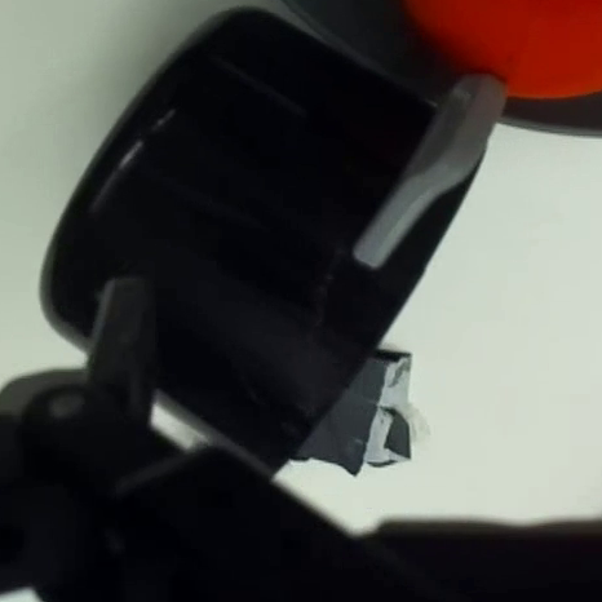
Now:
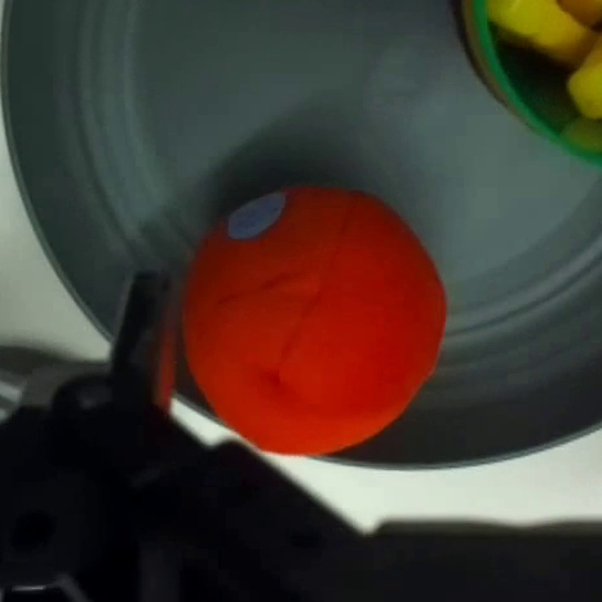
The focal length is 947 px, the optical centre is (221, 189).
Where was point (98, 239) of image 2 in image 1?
out of view
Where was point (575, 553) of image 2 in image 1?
on the gripper
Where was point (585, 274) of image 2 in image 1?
out of view
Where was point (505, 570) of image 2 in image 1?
on the gripper
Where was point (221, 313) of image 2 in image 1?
out of view
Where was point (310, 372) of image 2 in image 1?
out of view
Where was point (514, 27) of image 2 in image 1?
out of view
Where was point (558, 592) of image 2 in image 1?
on the gripper
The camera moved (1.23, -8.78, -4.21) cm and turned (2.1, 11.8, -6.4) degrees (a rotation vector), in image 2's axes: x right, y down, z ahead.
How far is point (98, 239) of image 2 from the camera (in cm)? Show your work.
In image 1: out of view, so can't triangulate
Estimated depth ≈ 32.4 cm
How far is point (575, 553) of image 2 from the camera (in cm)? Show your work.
In image 1: it moves with the camera, so can't triangulate
Estimated depth ≈ 9.3 cm
